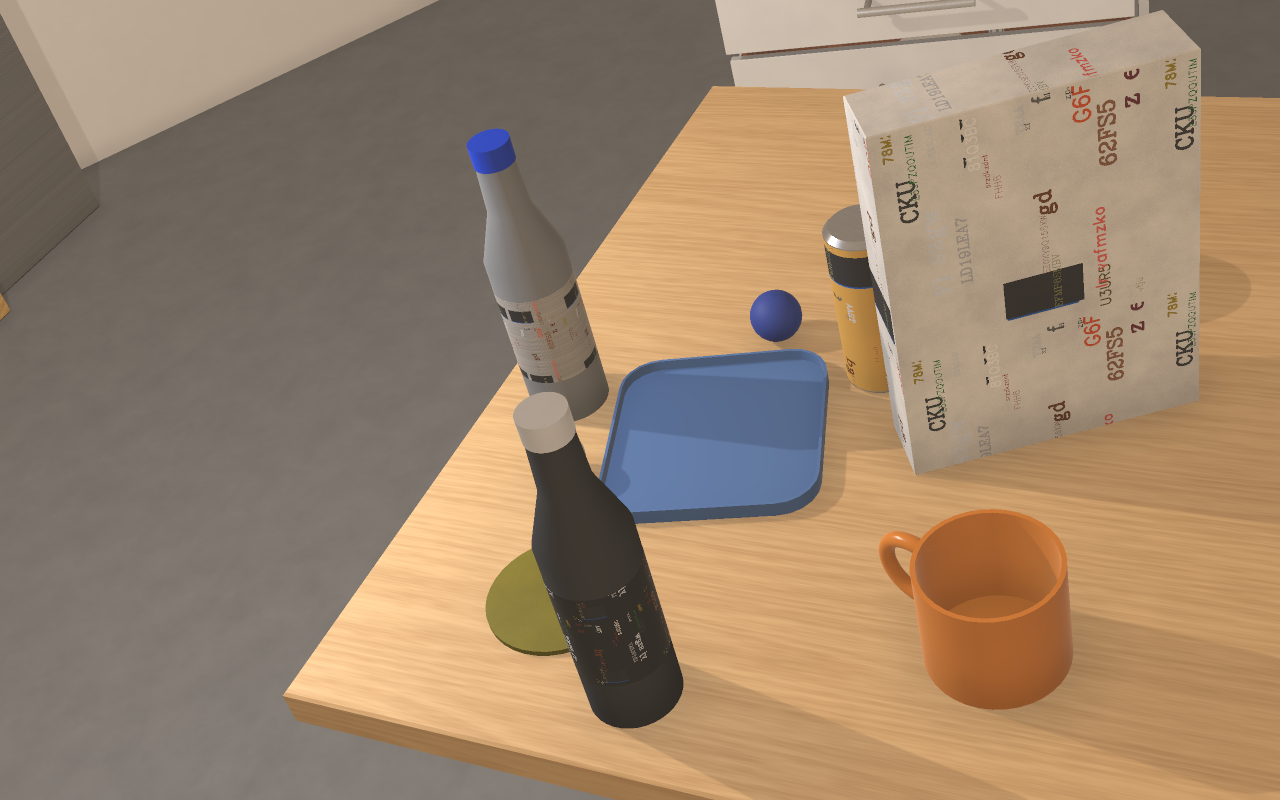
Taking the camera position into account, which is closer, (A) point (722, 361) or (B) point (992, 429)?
(B) point (992, 429)

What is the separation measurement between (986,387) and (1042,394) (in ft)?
0.134

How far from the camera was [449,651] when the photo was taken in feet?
3.380

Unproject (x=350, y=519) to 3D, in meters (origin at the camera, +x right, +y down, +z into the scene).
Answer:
(-0.406, 0.167, 2.197)

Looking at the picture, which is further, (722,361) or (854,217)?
(722,361)

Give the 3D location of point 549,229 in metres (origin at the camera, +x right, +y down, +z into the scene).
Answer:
(-0.064, -0.120, 1.104)

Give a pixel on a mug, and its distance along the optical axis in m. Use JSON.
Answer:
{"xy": [988, 584], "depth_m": 0.954}

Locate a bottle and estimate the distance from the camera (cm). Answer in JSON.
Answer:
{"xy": [596, 574], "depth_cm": 86.4}

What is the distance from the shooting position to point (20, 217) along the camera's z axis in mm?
2915

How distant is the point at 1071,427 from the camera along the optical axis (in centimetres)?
105.2

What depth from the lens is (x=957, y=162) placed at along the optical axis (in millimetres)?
912

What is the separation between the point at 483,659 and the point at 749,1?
43.17 inches

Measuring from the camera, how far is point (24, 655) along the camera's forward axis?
2.129 metres

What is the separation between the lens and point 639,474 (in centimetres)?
111.7

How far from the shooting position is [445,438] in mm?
2289

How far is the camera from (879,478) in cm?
106.5

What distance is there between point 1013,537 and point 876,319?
8.65 inches

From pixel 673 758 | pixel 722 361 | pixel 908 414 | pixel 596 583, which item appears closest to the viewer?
pixel 596 583

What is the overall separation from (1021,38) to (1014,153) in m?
0.998
